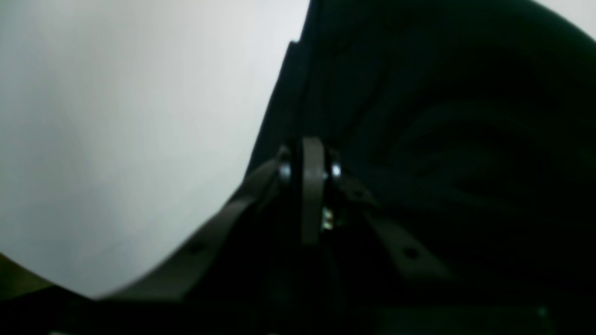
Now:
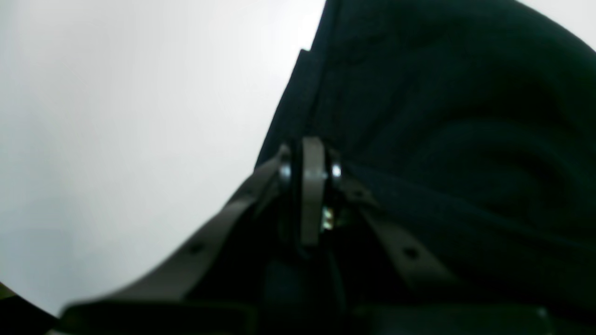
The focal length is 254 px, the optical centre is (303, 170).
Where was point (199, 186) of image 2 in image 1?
[209, 170]
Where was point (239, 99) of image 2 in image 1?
[245, 88]
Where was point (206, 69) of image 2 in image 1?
[214, 61]
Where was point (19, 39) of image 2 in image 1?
[40, 37]
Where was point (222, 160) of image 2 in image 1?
[230, 145]
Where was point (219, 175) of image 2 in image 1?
[227, 159]
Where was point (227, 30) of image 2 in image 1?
[233, 24]
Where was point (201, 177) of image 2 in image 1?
[211, 161]
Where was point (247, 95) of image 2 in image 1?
[252, 84]
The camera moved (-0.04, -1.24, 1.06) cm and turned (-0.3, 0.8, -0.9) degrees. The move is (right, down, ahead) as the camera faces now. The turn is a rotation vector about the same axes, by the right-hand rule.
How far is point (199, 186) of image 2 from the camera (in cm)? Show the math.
Same point in image 1: (209, 170)
Lens distortion: small
Corrected for the turn = (209, 170) rotated by (0.3, -0.8, 0.9) degrees = (205, 167)
Shift in y = 167 - 186 = -19 px
Pixels from centre = 167 - 170 = -3 px
Depth = (focal length * move down - pixels from centre * move ahead) / shift = (254 * (-1.24) - (-3) * 1.06) / (-19) = (-314.96 - (-3.18)) / (-19) = -311.78 / (-19) = 16.4 cm
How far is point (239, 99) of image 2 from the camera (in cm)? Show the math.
Same point in image 1: (245, 88)
Lens distortion: small
Corrected for the turn = (245, 88) rotated by (0.3, -0.8, 0.9) degrees = (242, 85)
Shift in y = 85 - 99 = -14 px
Pixels from centre = 85 - 170 = -85 px
Depth = (focal length * move down - pixels from centre * move ahead) / shift = (254 * (-1.24) - (-85) * 1.06) / (-14) = (-314.96 - (-90.1)) / (-14) = -224.86 / (-14) = 16.1 cm
